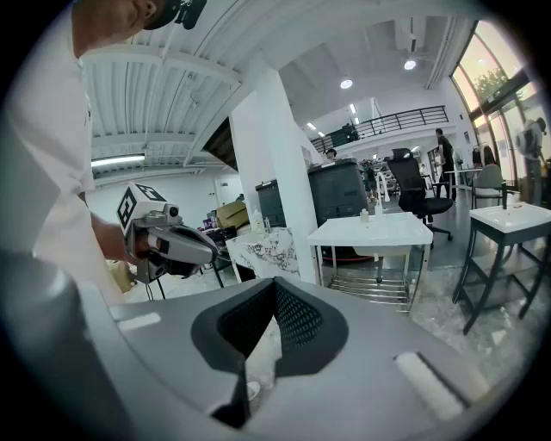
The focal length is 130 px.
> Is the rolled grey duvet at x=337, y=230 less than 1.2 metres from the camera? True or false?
Not found
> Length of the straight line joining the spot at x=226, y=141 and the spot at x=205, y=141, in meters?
Approx. 0.50 metres
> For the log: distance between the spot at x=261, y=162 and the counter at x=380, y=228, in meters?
Approx. 1.93 metres
